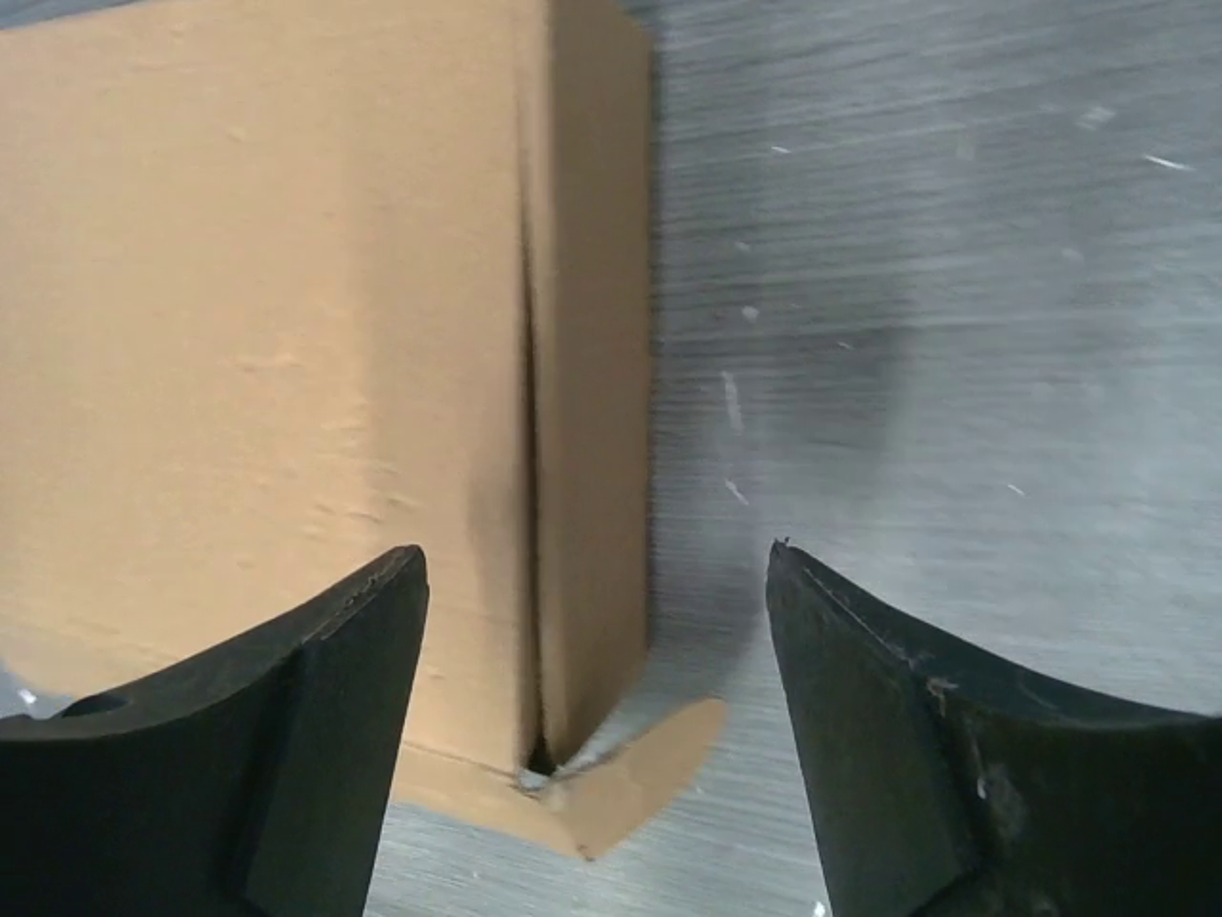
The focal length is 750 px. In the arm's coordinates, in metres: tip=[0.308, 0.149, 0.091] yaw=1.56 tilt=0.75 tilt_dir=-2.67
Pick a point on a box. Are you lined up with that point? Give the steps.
Box: at (325, 243)
Spot straight below the gripper: (703, 472)
Offset right in the picture: about -0.072 m
Offset up in the picture: about 0.063 m
Picture right, in the arm's axes = (cos(yaw), sin(yaw)) = (cos(1.56), sin(1.56)) = (0.011, 1.000)
Picture up, in the arm's axes = (-sin(yaw), cos(yaw)) = (-1.000, 0.011)
Move = offset right * picture right + offset up * picture up = -0.072 * (0.011, 1.000) + 0.063 * (-1.000, 0.011) = (-0.064, -0.071) m
Target = tip + move = (0.308, 0.149) + (-0.064, -0.071) = (0.244, 0.078) m
Distance to move = sqrt((-0.064)^2 + (-0.071)^2) = 0.096 m
Lined up (within 0.02 m)? 0.096 >= 0.02, so no
